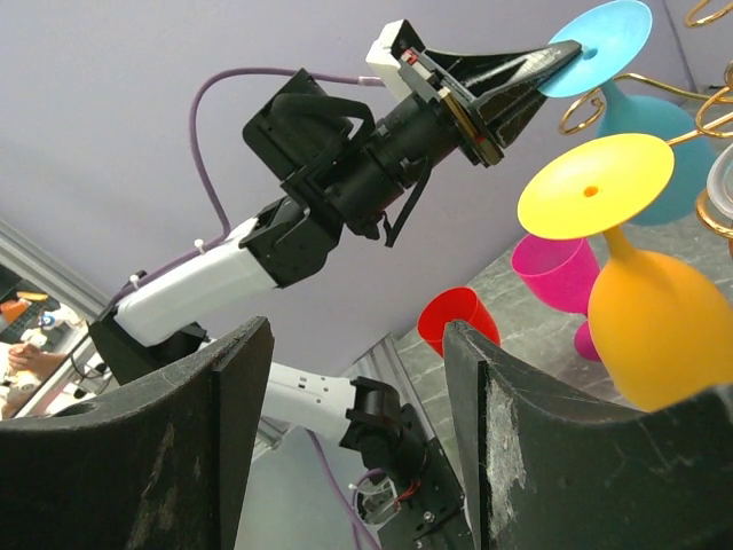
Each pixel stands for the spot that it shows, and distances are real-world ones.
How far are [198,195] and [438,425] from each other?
19.96 inches

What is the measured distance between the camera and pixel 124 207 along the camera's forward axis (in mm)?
694

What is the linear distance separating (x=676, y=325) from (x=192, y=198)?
0.67 meters

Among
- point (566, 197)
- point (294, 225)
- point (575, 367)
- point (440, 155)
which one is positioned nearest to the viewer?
point (566, 197)

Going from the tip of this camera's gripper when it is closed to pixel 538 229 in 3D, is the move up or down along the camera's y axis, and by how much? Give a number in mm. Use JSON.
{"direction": "up", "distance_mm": 38}

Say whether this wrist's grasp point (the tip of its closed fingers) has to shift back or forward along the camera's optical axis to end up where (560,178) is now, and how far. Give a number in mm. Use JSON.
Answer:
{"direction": "forward", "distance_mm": 98}

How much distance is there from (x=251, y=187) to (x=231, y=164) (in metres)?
0.04

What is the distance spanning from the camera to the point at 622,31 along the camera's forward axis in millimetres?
283

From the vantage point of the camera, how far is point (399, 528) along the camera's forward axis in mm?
557

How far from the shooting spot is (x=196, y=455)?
0.09 meters

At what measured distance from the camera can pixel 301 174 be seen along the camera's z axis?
1.169ft

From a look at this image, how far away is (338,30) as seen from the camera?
66.2 centimetres

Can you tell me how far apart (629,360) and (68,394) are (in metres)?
1.05

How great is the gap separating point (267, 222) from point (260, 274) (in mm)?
47

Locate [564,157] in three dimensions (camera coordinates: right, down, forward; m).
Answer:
(0.107, -0.065, 0.254)

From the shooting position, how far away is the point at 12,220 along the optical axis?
0.67 m

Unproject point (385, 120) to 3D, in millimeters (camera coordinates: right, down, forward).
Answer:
(8, -119, 355)

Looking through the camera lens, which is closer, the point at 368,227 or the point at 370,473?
the point at 368,227

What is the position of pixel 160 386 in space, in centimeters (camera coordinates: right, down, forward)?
(-4.2, 2.2, 8.7)

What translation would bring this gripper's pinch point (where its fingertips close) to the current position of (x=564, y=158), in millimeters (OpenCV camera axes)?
(110, -81, 104)

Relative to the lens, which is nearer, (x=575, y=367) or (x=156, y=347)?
(x=156, y=347)

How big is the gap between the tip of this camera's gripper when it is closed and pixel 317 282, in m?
0.66

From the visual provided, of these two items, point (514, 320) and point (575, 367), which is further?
point (514, 320)

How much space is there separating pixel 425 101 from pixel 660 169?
0.17 meters

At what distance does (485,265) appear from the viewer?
860 millimetres

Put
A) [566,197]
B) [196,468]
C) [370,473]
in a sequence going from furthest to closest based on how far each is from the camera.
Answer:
[370,473]
[566,197]
[196,468]

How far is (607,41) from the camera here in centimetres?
28.9
